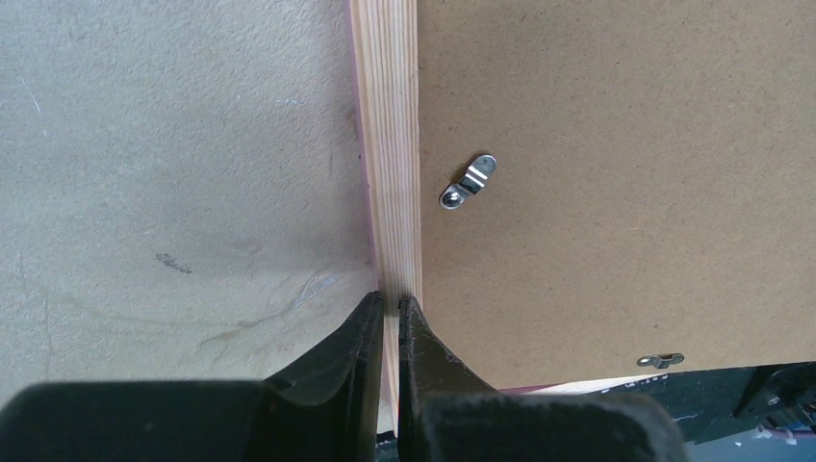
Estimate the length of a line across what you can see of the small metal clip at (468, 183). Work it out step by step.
Actual size ≈ 2.2 cm
Opposite edges: (445, 208), (493, 158)
Size in the image = √((493 - 445)² + (208 - 158)²) = 69 px
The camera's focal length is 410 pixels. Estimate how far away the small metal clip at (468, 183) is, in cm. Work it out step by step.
Distance from the camera = focal length × actual size / size in the image = 410 × 2.2 / 69 = 13.1 cm
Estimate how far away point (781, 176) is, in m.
0.154
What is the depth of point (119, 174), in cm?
11.9
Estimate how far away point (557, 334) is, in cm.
18.8
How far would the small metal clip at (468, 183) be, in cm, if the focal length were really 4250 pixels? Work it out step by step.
Distance from the camera = focal length × actual size / size in the image = 4250 × 2.2 / 69 = 135.5 cm
